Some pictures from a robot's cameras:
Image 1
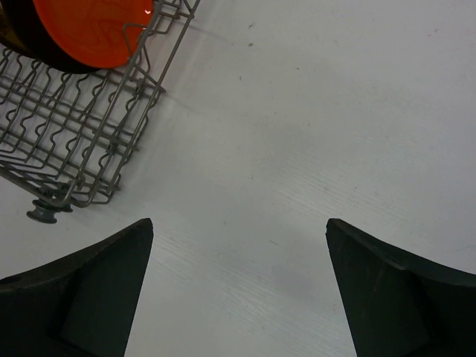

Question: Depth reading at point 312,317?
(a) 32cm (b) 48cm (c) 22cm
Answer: a

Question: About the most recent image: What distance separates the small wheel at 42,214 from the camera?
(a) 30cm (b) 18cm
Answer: a

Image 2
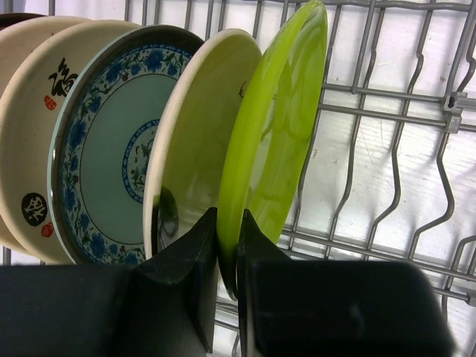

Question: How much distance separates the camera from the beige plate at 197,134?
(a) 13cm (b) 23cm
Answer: a

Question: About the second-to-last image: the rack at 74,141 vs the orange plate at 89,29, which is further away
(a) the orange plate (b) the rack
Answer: b

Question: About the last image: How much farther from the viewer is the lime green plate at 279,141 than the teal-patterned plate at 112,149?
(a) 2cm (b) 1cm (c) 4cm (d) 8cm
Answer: c

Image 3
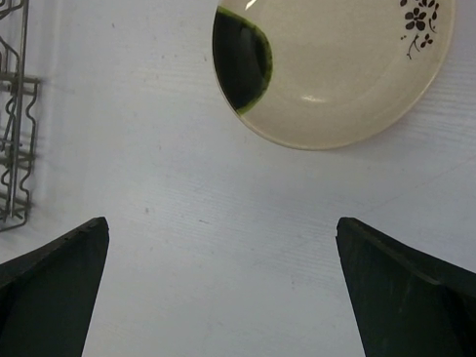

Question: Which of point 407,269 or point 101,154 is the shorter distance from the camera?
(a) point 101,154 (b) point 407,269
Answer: b

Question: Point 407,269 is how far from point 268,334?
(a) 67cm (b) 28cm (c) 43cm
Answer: b

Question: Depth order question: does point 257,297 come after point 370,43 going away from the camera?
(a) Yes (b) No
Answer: a

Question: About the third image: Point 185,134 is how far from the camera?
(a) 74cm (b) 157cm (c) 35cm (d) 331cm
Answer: c

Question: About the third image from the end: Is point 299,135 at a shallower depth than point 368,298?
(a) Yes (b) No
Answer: b

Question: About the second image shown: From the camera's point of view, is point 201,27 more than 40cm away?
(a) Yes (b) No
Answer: b

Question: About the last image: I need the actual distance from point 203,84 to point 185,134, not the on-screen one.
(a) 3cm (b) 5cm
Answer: b

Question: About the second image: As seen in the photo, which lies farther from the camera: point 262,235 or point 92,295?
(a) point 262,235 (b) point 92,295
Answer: a

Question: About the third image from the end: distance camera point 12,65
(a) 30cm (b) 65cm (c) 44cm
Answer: c

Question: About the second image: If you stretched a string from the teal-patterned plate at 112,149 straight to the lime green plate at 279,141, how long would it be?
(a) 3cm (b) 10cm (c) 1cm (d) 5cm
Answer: b

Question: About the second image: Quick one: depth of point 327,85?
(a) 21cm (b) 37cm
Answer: a

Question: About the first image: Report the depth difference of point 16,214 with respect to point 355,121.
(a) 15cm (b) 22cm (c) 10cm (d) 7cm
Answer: d

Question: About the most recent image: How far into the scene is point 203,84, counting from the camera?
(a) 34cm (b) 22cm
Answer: a

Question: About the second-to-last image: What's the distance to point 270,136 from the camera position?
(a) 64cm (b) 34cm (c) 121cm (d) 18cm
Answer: d

